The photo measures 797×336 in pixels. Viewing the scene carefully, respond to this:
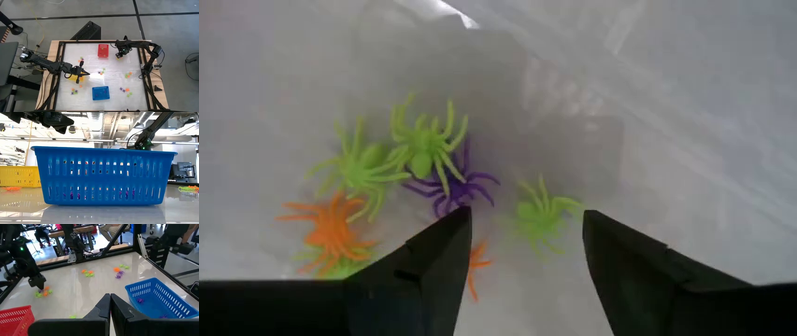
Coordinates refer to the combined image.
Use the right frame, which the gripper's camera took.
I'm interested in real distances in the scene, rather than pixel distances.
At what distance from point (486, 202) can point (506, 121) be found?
0.031m

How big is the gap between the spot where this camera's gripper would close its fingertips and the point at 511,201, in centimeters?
1.0

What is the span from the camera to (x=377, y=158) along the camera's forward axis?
0.102m

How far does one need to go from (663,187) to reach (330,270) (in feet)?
0.414

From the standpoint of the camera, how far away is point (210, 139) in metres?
0.096

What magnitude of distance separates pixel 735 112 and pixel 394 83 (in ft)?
0.379

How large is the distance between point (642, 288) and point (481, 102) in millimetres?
68

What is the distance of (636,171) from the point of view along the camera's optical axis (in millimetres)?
108

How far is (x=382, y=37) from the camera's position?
0.089m

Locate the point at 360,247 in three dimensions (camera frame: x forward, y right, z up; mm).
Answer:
(111, -53, -29)

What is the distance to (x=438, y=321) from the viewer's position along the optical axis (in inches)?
2.73

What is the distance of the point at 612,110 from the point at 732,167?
2.08 inches

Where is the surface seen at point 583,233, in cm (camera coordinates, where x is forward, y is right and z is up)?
(10.4, 2.7, -2.2)

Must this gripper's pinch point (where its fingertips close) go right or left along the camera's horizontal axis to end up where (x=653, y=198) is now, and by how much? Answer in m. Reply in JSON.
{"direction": "right", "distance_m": 0.045}

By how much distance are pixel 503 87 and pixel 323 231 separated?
8.2cm

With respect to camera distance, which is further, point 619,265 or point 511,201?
point 511,201

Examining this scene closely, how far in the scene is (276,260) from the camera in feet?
0.360

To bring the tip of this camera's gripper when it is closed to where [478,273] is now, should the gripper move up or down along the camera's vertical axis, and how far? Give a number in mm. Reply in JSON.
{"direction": "down", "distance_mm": 22}

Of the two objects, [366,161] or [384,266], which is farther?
[366,161]

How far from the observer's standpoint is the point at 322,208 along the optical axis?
0.107 meters

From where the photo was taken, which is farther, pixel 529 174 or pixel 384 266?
pixel 529 174

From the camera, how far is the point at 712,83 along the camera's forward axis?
3.95 inches

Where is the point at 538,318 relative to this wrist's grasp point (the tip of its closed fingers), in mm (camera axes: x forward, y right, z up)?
(15, 4, -43)

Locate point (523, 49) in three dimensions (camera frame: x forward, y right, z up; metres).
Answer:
(0.093, 0.006, 0.037)

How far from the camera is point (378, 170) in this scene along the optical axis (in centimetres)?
10.1
